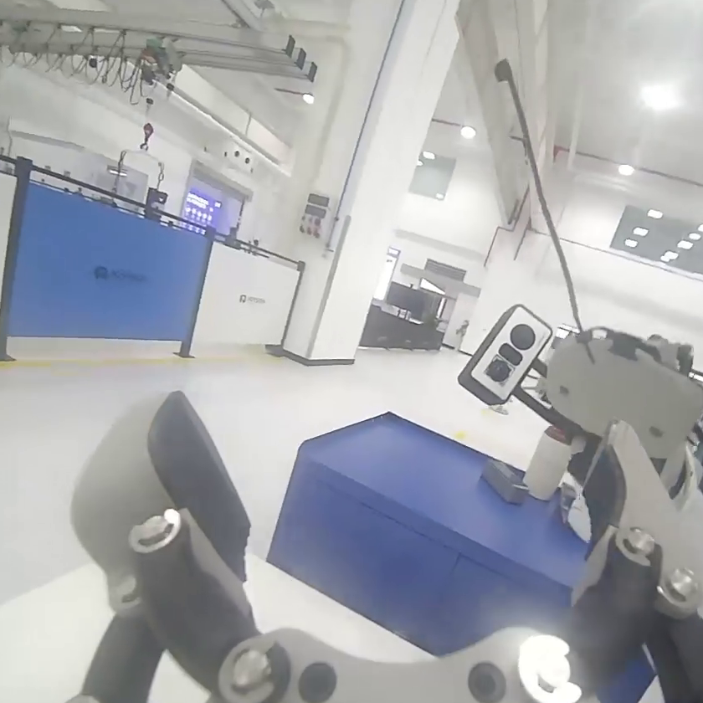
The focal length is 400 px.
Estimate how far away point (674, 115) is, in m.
4.989
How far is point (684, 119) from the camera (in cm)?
497.2
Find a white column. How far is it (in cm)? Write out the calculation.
Position in the image: (342, 275)
Edges: (323, 145), (413, 168)
Size in the image = sqrt((413 - 323)^2 + (168 - 145)^2) = 93 px
True size: about 103.4 cm
Depth = focal length * true size / size in the image = 400 * 103.4 / 93 = 444.7 cm
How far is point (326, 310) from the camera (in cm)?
435.8
